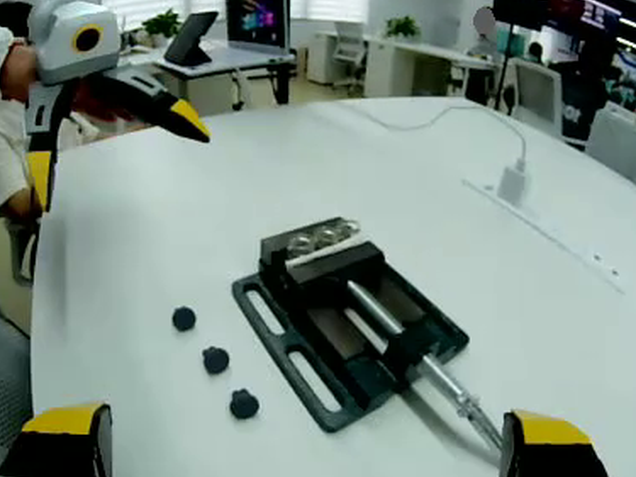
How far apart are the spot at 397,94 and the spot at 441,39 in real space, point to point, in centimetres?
roughly 274.2 centimetres
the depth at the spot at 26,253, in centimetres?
roughly 75.3 centimetres
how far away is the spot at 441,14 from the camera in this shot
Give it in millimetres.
roughly 4887 millimetres
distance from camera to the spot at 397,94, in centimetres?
roughly 353.2 centimetres
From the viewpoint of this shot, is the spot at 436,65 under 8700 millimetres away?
yes
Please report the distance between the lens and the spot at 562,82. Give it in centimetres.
roughly 155.3 centimetres
